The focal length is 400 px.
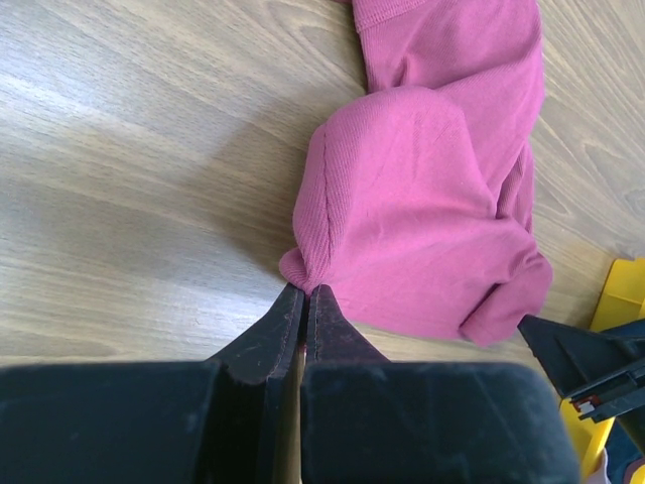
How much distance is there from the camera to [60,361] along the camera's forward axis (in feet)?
0.679

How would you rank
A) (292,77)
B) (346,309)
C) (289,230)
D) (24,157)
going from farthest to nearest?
(346,309), (289,230), (292,77), (24,157)

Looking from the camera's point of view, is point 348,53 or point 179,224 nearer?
point 179,224

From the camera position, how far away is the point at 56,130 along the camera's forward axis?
0.184 m

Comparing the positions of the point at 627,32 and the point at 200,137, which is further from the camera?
the point at 627,32

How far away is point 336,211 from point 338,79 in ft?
0.391

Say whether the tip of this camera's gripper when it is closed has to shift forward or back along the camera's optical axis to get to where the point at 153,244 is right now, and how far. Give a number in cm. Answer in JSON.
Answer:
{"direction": "forward", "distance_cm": 6.9}

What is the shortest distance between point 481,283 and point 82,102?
0.324 meters

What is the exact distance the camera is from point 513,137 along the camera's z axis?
0.310 metres

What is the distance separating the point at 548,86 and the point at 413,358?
0.284m

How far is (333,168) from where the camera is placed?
19.1 cm

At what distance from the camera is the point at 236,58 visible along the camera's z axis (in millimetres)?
219

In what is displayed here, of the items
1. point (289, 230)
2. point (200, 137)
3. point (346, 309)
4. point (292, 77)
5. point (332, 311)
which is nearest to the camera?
point (332, 311)

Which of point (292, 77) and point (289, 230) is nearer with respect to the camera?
point (292, 77)

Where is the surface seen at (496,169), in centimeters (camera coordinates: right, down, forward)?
(14.0, -6.3, 32.0)

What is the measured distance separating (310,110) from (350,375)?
237mm

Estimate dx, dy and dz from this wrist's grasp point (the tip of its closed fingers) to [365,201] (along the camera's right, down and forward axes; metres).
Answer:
(0.031, -0.045, 0.099)

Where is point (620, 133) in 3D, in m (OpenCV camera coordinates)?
(0.345, -0.134, 0.457)

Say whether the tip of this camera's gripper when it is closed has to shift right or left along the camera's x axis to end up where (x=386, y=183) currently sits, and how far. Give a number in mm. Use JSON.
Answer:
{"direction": "right", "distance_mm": 45}

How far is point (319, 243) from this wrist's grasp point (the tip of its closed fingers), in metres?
0.022

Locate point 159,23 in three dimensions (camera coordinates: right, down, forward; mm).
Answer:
(-83, -112, 196)

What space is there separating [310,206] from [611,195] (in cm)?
46.9

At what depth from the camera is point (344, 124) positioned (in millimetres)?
207

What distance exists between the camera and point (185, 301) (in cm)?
23.5

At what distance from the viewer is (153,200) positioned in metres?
0.213

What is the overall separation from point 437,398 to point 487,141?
30.5 cm

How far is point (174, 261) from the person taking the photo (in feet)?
0.742
